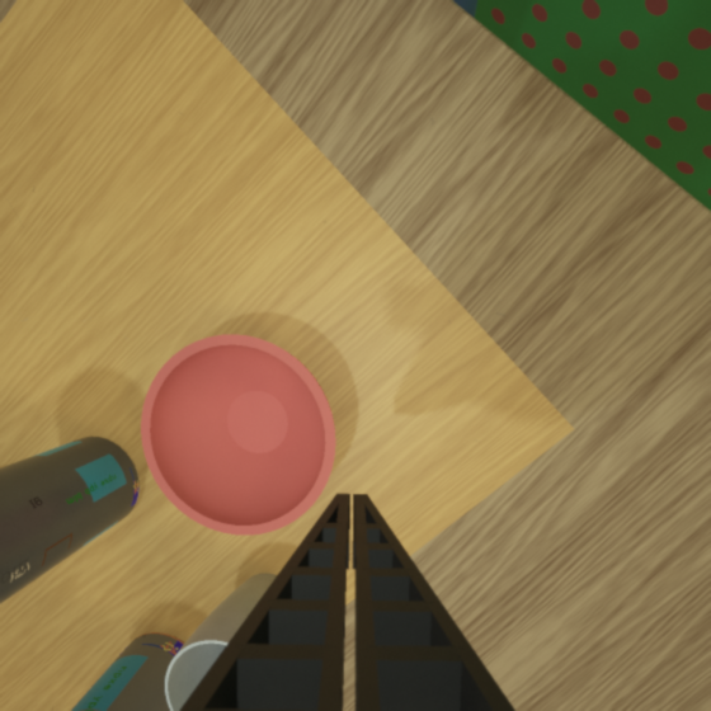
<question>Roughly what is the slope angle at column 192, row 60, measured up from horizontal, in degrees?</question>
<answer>0</answer>
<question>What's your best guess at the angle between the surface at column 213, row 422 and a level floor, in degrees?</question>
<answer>33</answer>
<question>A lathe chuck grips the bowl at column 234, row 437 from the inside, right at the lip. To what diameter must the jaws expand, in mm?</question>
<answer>88</answer>
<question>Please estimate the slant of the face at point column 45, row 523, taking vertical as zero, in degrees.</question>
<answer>0</answer>
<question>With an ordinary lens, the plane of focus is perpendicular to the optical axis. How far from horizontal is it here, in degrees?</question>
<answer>10</answer>
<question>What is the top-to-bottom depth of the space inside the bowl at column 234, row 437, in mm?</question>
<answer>28</answer>
